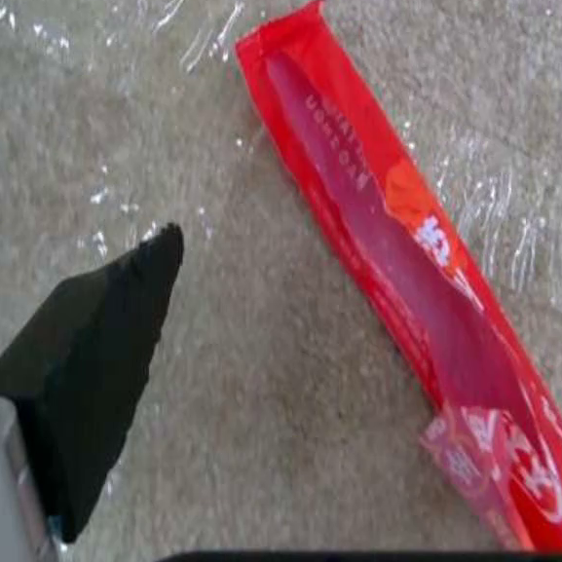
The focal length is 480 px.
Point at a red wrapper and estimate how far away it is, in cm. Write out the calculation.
Location: (417, 282)
Endpoints: (381, 318), (479, 266)
Span in pixels = sqrt((479 - 381)^2 + (318 - 266)^2) = 111 px
Real span: about 3.6 cm
Distance from the camera = focal length * real span / span in pixels = 480 * 3.6 / 111 = 15.6 cm
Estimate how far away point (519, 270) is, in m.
0.184
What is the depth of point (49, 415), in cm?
7.1
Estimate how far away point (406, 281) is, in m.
0.161
